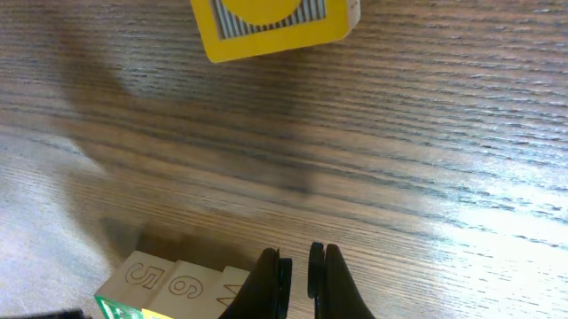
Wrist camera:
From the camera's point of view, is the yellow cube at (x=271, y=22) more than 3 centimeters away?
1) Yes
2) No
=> 1
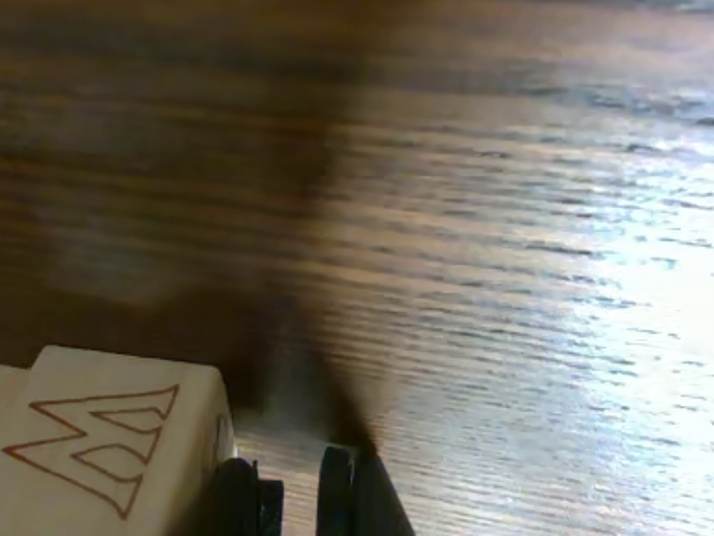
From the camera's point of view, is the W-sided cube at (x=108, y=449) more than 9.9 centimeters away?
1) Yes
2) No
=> 2
